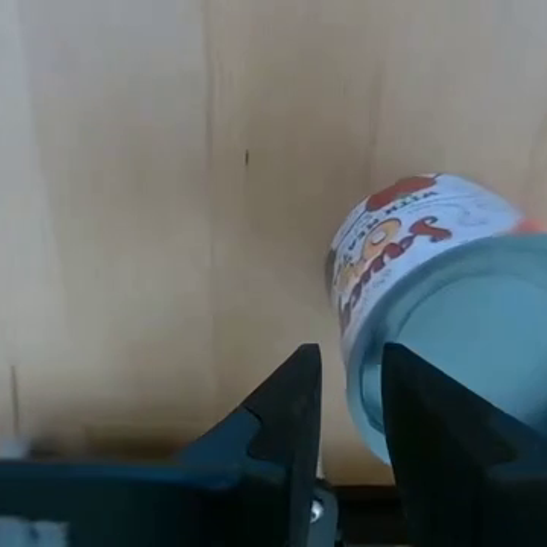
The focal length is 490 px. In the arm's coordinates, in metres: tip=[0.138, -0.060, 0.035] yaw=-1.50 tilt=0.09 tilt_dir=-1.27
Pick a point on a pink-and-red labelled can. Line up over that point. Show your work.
Pink-and-red labelled can: at (479, 304)
Spot straight below the gripper: (347, 364)
Error right in the picture ≈ 0.031 m
Error up in the picture ≈ 0.011 m
Picture right, in the arm's axes = (cos(yaw), sin(yaw)) = (cos(-1.50), sin(-1.50)) = (0.071, -0.997)
Picture up, in the arm's axes = (-sin(yaw), cos(yaw)) = (0.997, 0.071)
Move = error right * picture right + error up * picture up = 0.031 * (0.071, -0.997) + 0.011 * (0.997, 0.071) = (0.013, -0.030) m
Goal = tip + move = (0.138, -0.060) + (0.013, -0.030) = (0.151, -0.090) m
Length of the move = sqrt(0.013^2 + (-0.030)^2) = 0.033 m
Lined up to begin with (within 0.02 m)? 0.033 >= 0.02, so no
